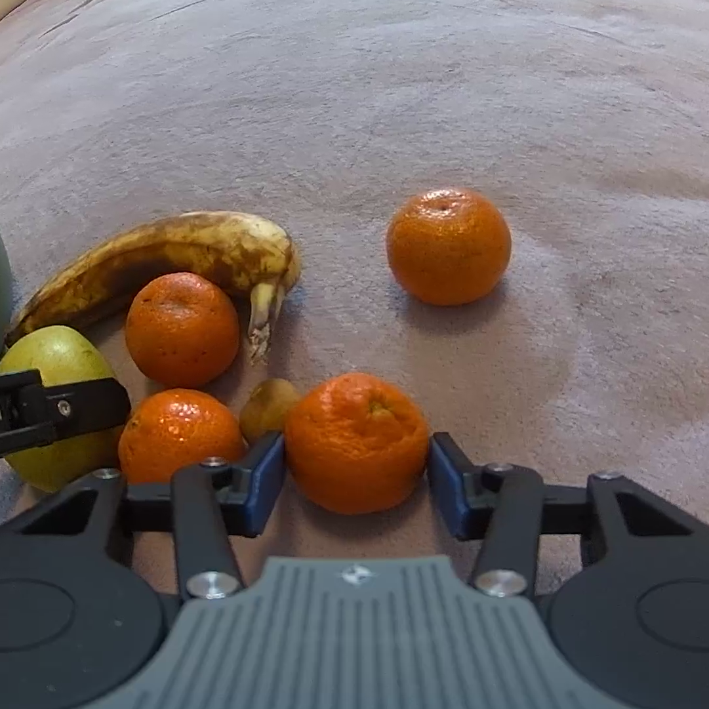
which one closer to camera, the lone mandarin at [448, 246] or the pink bedspread at [497, 82]? the lone mandarin
Judging by the image, how wide do you think the lone mandarin at [448, 246] is? 4.8 centimeters
